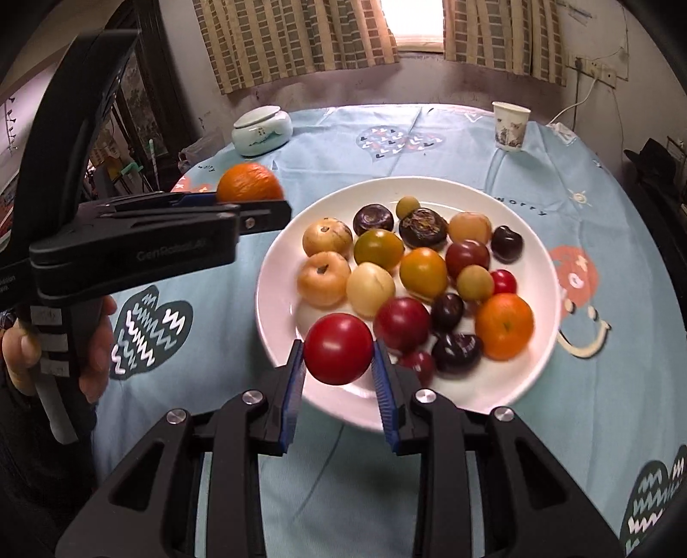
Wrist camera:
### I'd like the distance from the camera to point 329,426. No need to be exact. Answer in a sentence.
Seen from the camera, point 329,426 lies at a depth of 0.16 meters.

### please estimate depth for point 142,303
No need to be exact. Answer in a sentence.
The camera is separated from point 142,303 by 0.28 meters.

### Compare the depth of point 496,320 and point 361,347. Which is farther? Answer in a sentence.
As for point 496,320 and point 361,347, the farther away is point 496,320.

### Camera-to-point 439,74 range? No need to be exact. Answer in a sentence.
The z-distance from the camera to point 439,74 is 0.75 meters.

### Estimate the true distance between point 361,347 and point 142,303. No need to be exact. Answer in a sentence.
The distance from point 361,347 to point 142,303 is 0.32 meters.

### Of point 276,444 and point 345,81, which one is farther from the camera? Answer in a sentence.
Between point 345,81 and point 276,444, the one lying at greater depth is point 345,81.

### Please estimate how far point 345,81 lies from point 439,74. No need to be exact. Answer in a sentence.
The distance of point 345,81 from point 439,74 is about 0.41 meters.

